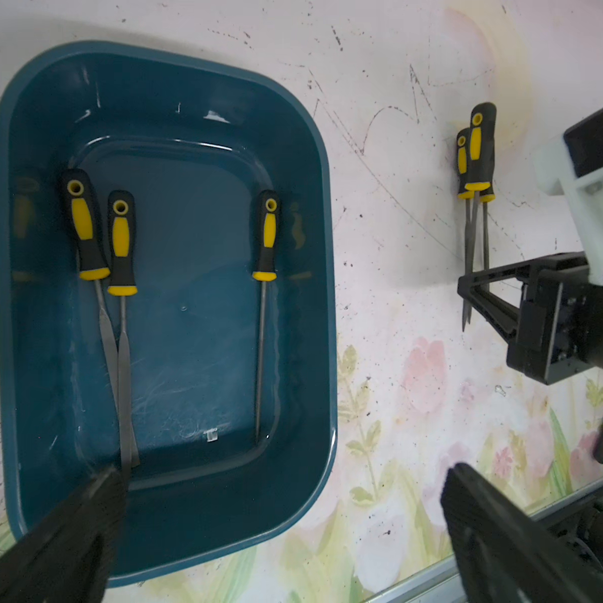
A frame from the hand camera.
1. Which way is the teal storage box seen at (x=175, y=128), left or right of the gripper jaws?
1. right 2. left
2
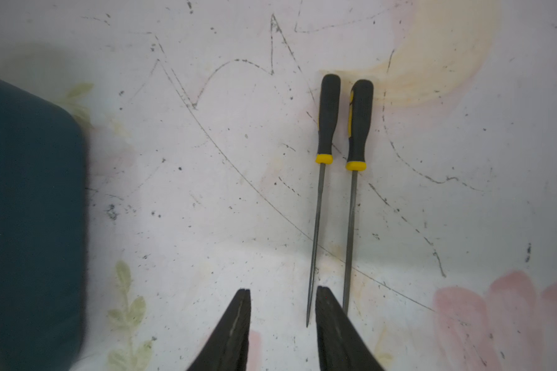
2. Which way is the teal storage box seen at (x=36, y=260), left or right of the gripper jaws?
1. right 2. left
2
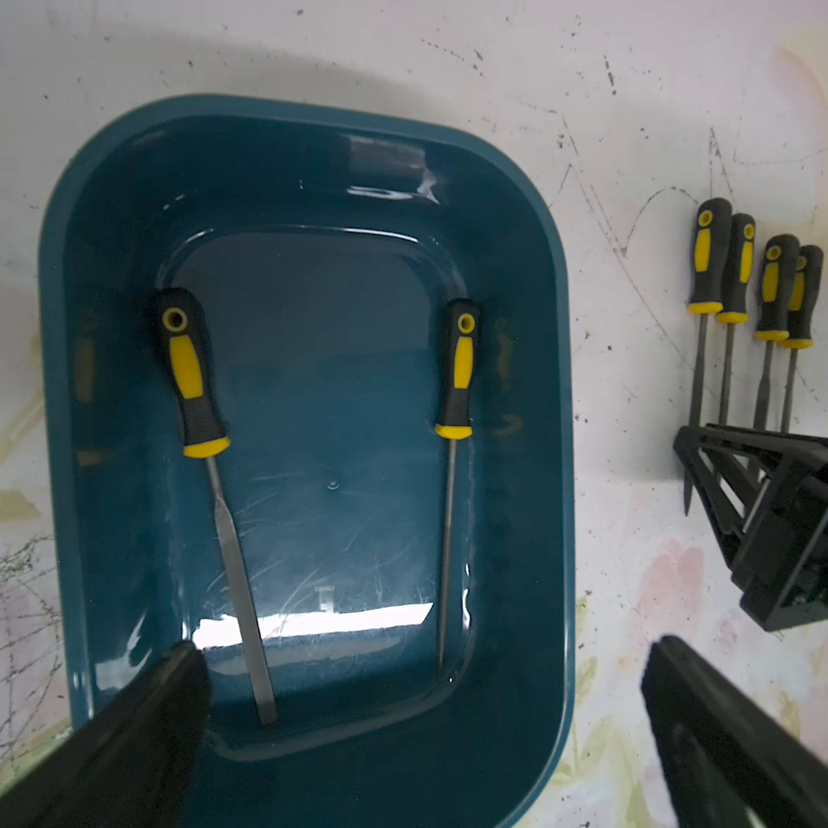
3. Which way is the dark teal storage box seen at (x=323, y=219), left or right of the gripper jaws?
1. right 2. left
2
